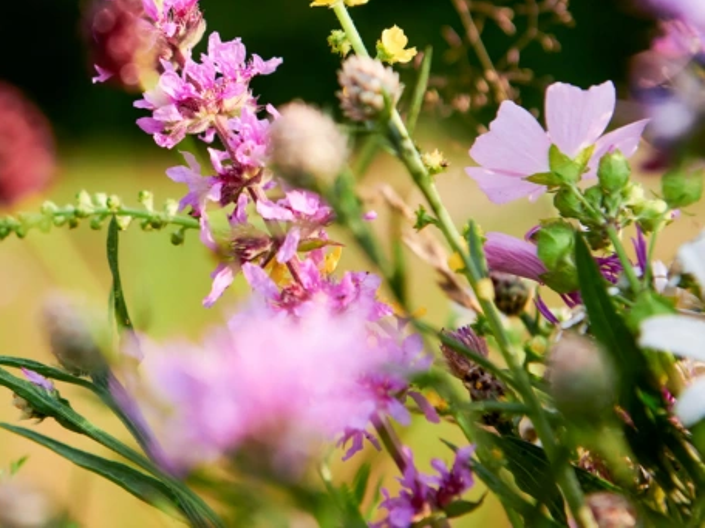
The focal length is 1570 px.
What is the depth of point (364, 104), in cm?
27.1
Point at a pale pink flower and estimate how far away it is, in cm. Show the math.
Location: (535, 141)
Edges: (469, 173), (647, 121)
Size in the image = √((647 - 469)² + (173 - 121)²) = 185 px
True size ≈ 3.8 cm
Depth = focal length × true size / size in the image = 1570 × 3.8 / 185 = 32.2 cm
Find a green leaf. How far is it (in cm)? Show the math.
Location: (116, 280)
Edges: (110, 221), (122, 329)
Size in the image = √((122 - 110)² + (329 - 221)²) = 109 px
True size ≈ 2.3 cm
Depth = focal length × true size / size in the image = 1570 × 2.3 / 109 = 33.1 cm
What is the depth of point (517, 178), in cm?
33.0
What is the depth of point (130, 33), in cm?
33.2
